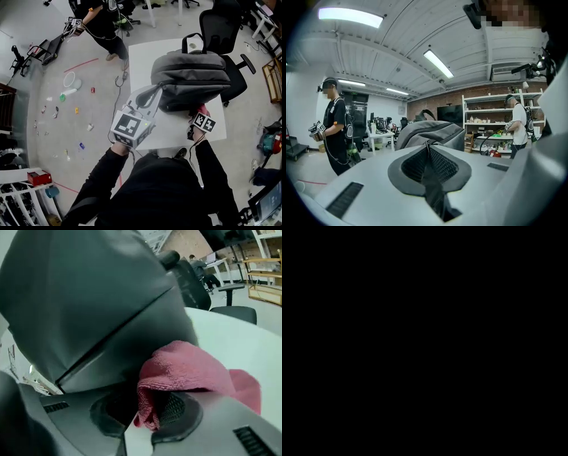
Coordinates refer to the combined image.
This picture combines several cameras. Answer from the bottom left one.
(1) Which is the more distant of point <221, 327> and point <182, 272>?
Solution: point <182, 272>
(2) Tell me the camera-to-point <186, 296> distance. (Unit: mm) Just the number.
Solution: 633
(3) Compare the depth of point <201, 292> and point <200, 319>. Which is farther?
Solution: point <201, 292>
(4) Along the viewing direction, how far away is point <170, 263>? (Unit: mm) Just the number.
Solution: 546
